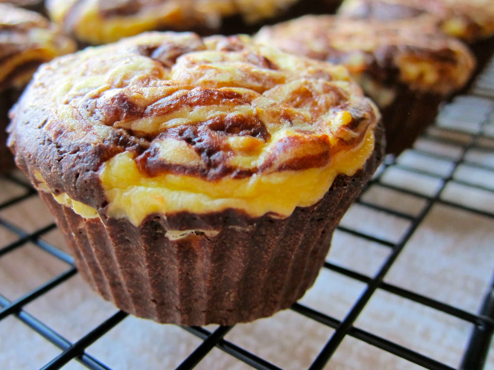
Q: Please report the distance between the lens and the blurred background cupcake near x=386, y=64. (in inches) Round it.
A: The blurred background cupcake near x=386, y=64 sits about 8 inches away.
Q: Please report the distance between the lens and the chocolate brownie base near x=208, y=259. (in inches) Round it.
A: The chocolate brownie base near x=208, y=259 sits about 5 inches away.
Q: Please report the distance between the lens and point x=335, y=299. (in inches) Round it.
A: Point x=335, y=299 sits about 7 inches away.
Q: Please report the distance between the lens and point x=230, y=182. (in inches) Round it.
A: Point x=230, y=182 sits about 5 inches away.
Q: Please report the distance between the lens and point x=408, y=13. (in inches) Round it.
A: Point x=408, y=13 sits about 11 inches away.
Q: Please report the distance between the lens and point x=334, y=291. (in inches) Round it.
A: Point x=334, y=291 sits about 7 inches away.
